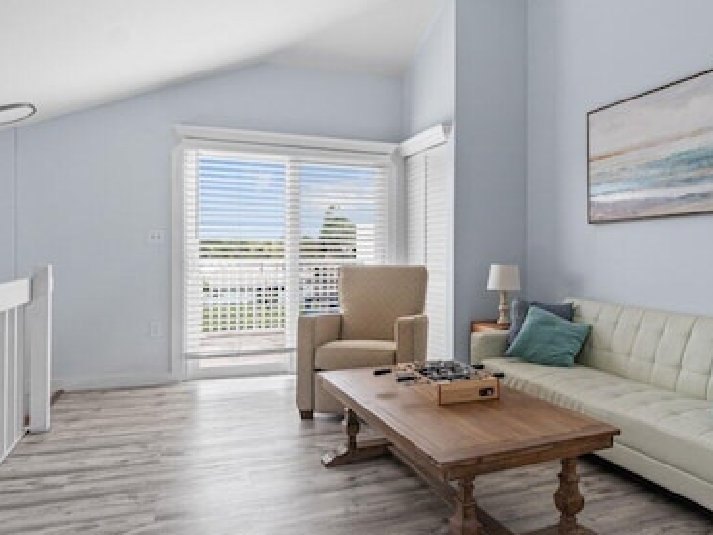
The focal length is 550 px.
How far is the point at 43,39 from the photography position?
9.51ft

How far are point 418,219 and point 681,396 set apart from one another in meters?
2.84

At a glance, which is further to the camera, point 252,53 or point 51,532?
point 252,53

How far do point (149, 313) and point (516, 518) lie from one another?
11.5ft

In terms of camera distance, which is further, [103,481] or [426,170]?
[426,170]

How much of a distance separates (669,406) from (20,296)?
11.5 feet

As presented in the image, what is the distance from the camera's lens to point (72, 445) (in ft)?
11.0

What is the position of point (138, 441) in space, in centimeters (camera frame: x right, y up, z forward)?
(-124, -100, 338)

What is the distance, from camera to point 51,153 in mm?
4562

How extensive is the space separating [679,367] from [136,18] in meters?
3.47

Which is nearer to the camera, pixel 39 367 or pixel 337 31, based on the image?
pixel 39 367

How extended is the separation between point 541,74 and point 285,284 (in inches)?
112

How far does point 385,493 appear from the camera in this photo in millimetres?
2544

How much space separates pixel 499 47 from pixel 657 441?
3254 mm

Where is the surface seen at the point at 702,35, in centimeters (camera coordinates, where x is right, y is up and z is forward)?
(194, 130, 286)

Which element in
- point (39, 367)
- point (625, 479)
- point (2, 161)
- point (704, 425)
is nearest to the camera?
point (704, 425)

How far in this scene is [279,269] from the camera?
16.7 ft

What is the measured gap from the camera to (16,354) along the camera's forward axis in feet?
10.9

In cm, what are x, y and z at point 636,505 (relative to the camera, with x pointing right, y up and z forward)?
(124, -104, 234)

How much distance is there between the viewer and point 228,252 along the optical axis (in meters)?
4.94

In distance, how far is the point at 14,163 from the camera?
4483 mm

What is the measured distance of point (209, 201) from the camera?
489cm

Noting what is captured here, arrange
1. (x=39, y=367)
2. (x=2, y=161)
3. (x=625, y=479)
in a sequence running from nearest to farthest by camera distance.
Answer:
(x=625, y=479)
(x=39, y=367)
(x=2, y=161)
